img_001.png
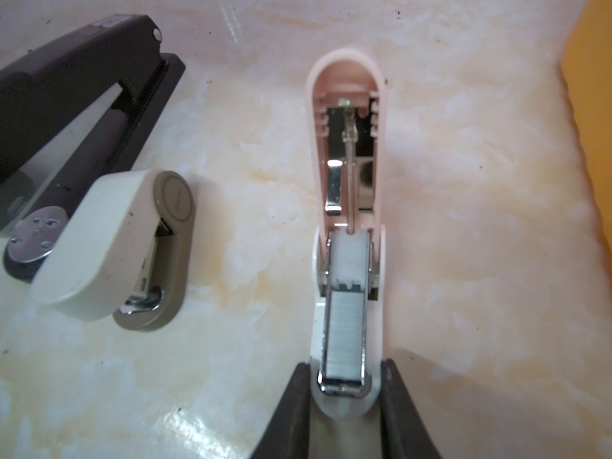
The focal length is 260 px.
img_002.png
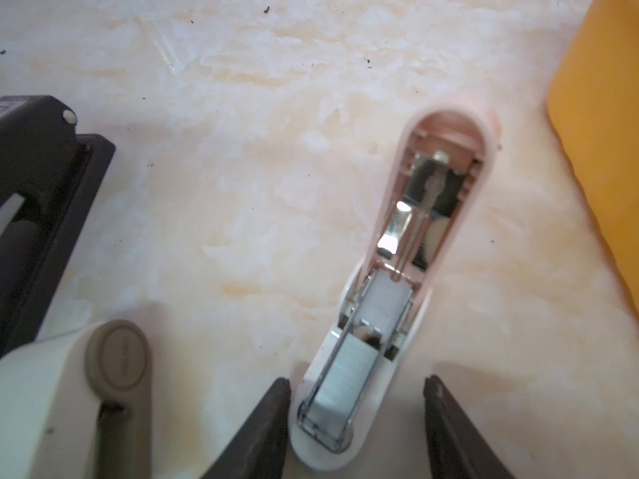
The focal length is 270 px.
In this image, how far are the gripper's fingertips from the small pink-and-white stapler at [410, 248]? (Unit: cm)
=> 5.2 centimetres
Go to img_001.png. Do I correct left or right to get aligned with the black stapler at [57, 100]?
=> Left
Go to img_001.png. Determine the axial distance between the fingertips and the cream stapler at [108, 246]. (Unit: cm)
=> 1.5 centimetres
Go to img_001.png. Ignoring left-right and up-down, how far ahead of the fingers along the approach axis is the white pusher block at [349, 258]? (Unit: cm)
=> 1.8 centimetres
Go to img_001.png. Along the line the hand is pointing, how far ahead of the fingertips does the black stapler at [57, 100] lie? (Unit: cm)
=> 6.9 centimetres
